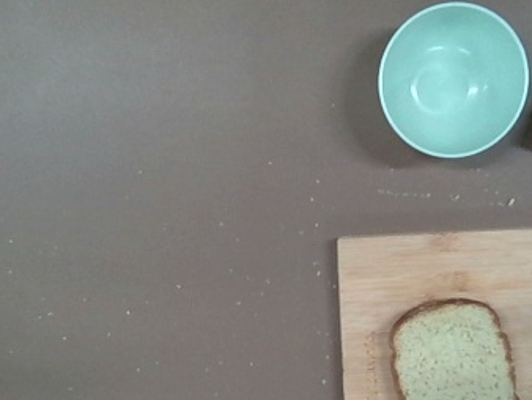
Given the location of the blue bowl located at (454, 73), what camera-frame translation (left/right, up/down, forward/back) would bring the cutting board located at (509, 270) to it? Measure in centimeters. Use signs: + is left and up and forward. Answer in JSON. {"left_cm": 5.7, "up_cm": 16.8, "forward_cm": -3.1}
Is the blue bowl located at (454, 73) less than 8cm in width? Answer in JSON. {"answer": false}
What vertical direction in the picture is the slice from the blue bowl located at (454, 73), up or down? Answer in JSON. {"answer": "down"}
